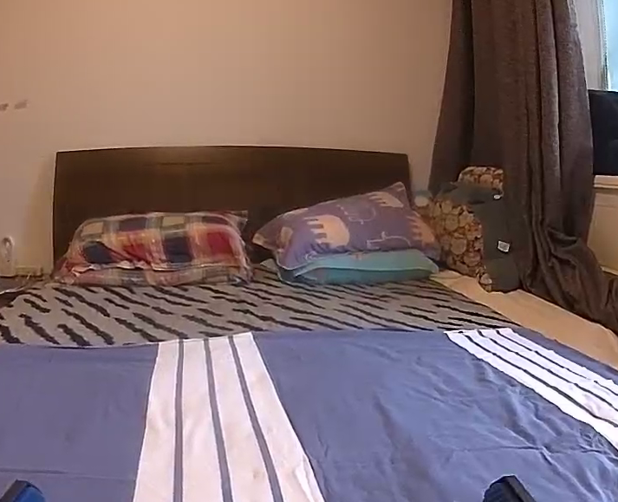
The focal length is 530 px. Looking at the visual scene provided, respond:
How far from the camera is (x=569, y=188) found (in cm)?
157.6

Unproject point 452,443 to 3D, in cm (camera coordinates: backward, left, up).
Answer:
(-64.1, -18.8, -24.1)

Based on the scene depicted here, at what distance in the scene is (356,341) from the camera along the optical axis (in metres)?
1.106

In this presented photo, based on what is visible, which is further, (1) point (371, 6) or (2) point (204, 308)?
(1) point (371, 6)

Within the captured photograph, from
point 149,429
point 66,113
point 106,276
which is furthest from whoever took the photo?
point 66,113

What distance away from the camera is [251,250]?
207.1cm

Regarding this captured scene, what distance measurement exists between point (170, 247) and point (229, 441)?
3.864 ft

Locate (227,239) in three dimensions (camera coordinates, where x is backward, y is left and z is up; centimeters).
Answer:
(-176.7, 26.9, 4.0)

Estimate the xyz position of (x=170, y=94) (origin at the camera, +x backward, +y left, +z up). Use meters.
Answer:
(-2.098, 0.555, 0.661)

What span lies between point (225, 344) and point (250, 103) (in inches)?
53.67

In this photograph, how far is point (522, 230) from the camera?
1.729m

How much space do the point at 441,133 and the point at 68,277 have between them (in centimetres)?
163.1

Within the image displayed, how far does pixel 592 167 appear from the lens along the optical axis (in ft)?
5.015

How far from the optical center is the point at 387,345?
1086 millimetres

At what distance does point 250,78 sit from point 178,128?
36.0cm

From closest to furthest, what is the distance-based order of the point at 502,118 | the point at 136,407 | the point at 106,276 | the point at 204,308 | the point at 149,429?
the point at 149,429 < the point at 136,407 < the point at 204,308 < the point at 106,276 < the point at 502,118

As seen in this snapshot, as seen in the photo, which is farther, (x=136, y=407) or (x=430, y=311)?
(x=430, y=311)

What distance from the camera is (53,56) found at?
1.985 meters

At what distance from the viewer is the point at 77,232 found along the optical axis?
1783mm

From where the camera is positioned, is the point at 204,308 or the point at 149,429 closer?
the point at 149,429

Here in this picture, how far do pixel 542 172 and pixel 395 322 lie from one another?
2.436 feet

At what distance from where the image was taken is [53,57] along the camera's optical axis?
1.986 metres

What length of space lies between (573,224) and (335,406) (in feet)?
4.012
